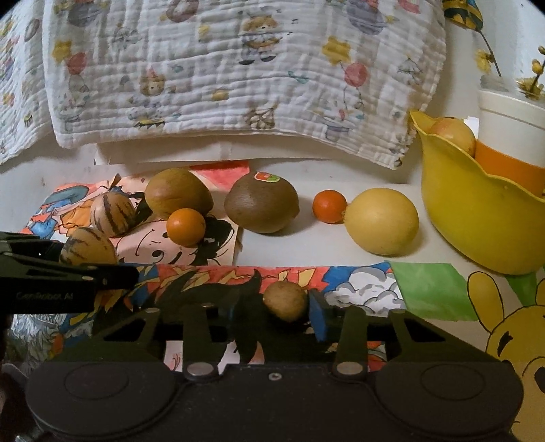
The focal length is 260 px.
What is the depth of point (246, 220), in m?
0.219
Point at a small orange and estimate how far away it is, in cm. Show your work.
Pixel: (330, 203)
Edges: (324, 222), (333, 190)
Span in pixels = √((333 - 324)² + (222 - 190)²) = 33 px
Real span ≈ 3.2 cm
Distance from the camera = focal length × real span / span in pixels = 260 × 3.2 / 33 = 25.2 cm
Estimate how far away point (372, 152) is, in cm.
26.0
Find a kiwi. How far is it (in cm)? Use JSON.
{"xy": [262, 201], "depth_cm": 21.1}
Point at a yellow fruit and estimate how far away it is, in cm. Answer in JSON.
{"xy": [381, 218], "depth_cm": 18.3}
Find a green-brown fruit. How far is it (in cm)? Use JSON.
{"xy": [173, 189], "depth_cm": 22.5}
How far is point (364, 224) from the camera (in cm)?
19.1
